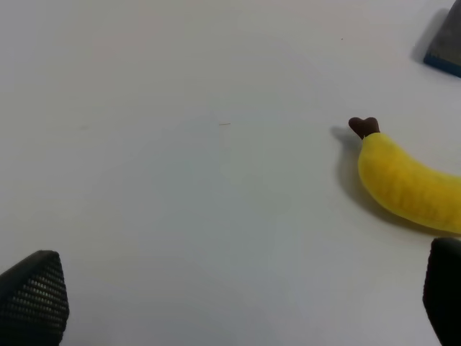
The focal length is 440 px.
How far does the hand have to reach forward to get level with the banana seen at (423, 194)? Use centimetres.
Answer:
approximately 23.2 cm
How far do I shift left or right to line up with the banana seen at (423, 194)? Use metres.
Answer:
right: 0.159 m
